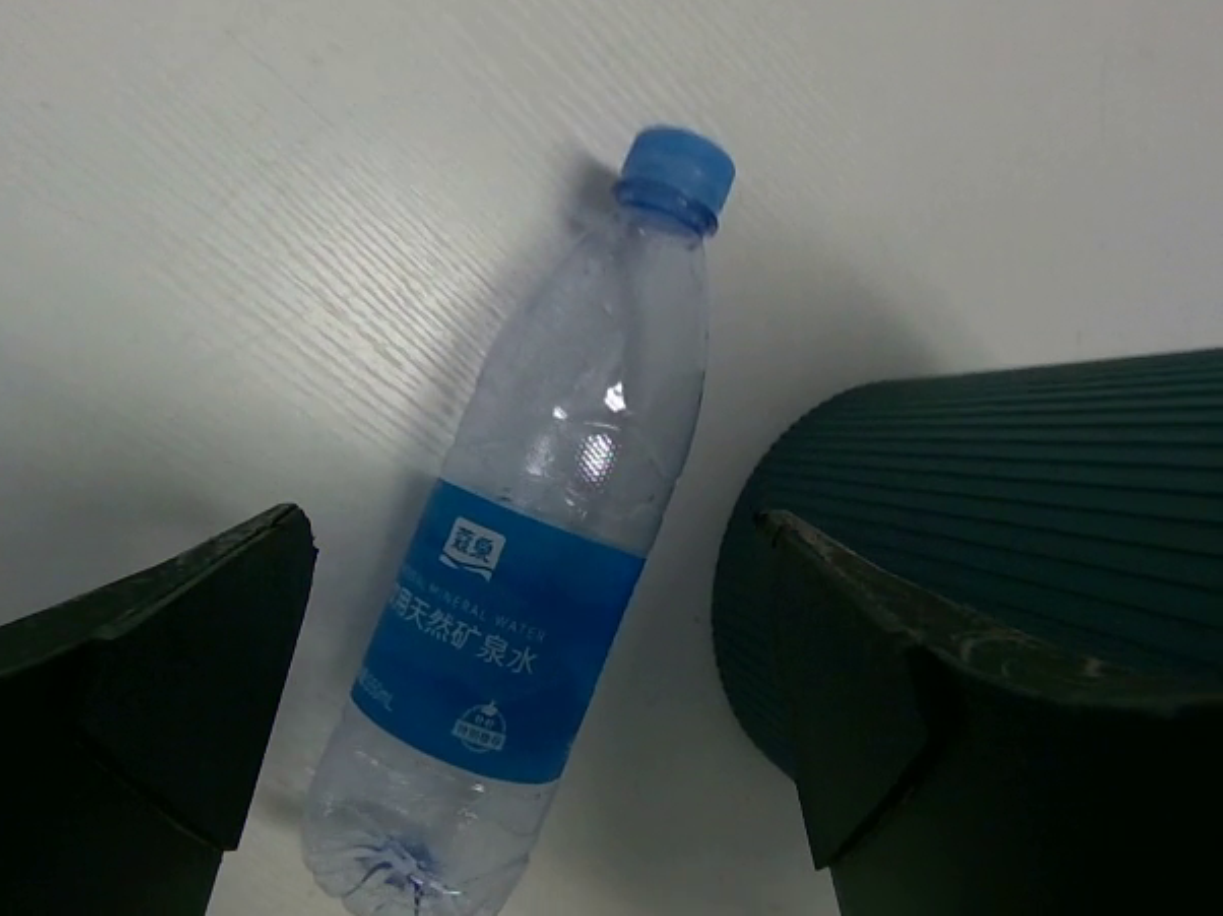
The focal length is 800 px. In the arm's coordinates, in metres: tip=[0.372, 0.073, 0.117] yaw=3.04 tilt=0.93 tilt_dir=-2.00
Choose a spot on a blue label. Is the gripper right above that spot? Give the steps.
Blue label: at (494, 636)
Going straight down, the gripper lands at: (445, 497)
Offset right in the image ≈ 0.008 m
Offset up in the image ≈ -0.032 m
Image right, in the arm's axes = (cos(yaw), sin(yaw)) = (cos(3.04), sin(3.04)) = (-0.995, 0.101)
Image up, in the arm's axes = (-sin(yaw), cos(yaw)) = (-0.101, -0.995)
Move = offset right * image right + offset up * image up = 0.008 * (-0.995, 0.101) + (-0.032) * (-0.101, -0.995) = (-0.005, 0.033) m
Target = tip + move = (0.372, 0.073) + (-0.005, 0.033) = (0.367, 0.106) m
Length of the move = sqrt((-0.005)^2 + 0.033^2) = 0.033 m
Lined up (within 0.02 m)? 0.033 >= 0.02, so no
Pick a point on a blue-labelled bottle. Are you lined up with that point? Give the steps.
Blue-labelled bottle: at (439, 772)
Going straight down, the gripper lands at: (445, 497)
Offset right in the image ≈ -0.004 m
Offset up in the image ≈ -0.066 m
Image right, in the arm's axes = (cos(yaw), sin(yaw)) = (cos(3.04), sin(3.04)) = (-0.995, 0.101)
Image up, in the arm's axes = (-sin(yaw), cos(yaw)) = (-0.101, -0.995)
Move = offset right * image right + offset up * image up = -0.004 * (-0.995, 0.101) + (-0.066) * (-0.101, -0.995) = (0.011, 0.065) m
Target = tip + move = (0.372, 0.073) + (0.011, 0.065) = (0.383, 0.138) m
Length of the move = sqrt(0.011^2 + 0.065^2) = 0.066 m
Lined up (within 0.02 m)? 0.066 >= 0.02, so no
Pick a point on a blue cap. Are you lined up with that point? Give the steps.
Blue cap: at (679, 173)
Going straight down, the gripper lands at: (445, 497)
Offset right in the image ≈ 0.066 m
Offset up in the image ≈ 0.089 m
Image right, in the arm's axes = (cos(yaw), sin(yaw)) = (cos(3.04), sin(3.04)) = (-0.995, 0.101)
Image up, in the arm's axes = (-sin(yaw), cos(yaw)) = (-0.101, -0.995)
Move = offset right * image right + offset up * image up = 0.066 * (-0.995, 0.101) + 0.089 * (-0.101, -0.995) = (-0.075, -0.082) m
Target = tip + move = (0.372, 0.073) + (-0.075, -0.082) = (0.297, -0.009) m
Length of the move = sqrt((-0.075)^2 + (-0.082)^2) = 0.111 m
Lined up (within 0.02 m)? 0.111 >= 0.02, so no
